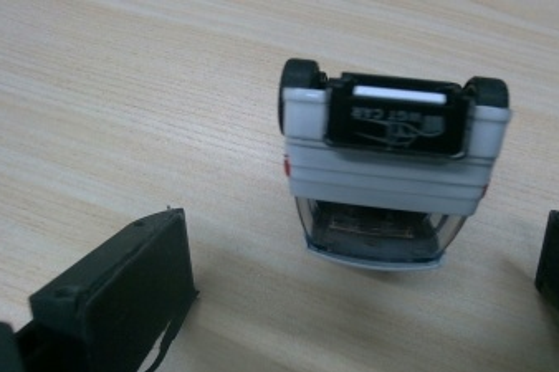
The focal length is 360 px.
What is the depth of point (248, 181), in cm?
11.3
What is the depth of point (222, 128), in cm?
12.3
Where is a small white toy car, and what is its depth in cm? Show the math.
Pixel: (391, 162)
Endpoints: (284, 158), (490, 179)
Size in the image = sqrt((490 - 284)^2 + (179 - 158)^2) = 207 px
True size ≈ 3.5 cm
Distance from the camera = focal length * true size / size in the image = 360 * 3.5 / 207 = 6.1 cm
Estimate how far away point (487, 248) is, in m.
0.102
